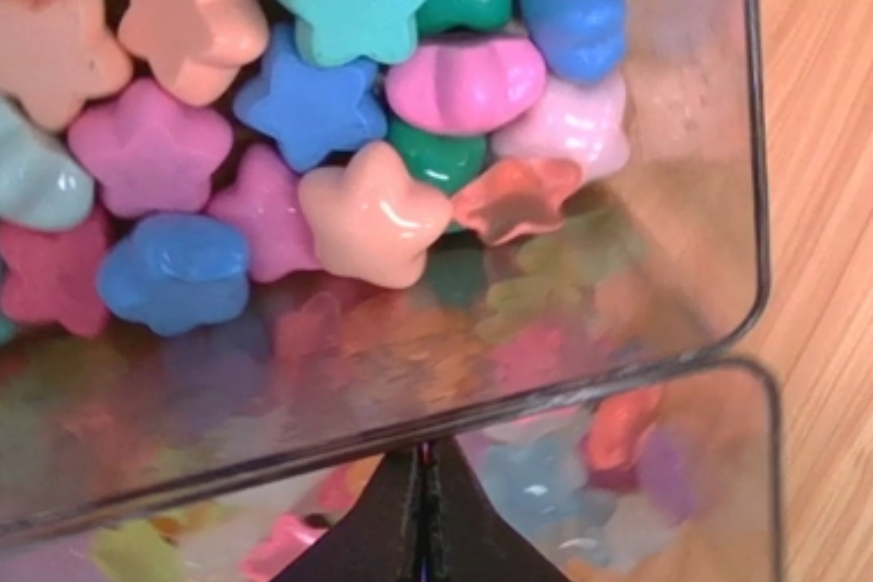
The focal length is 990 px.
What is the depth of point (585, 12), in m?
0.15
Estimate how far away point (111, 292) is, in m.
0.16
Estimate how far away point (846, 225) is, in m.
0.20
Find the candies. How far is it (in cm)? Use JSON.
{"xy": [152, 120], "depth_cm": 15.3}
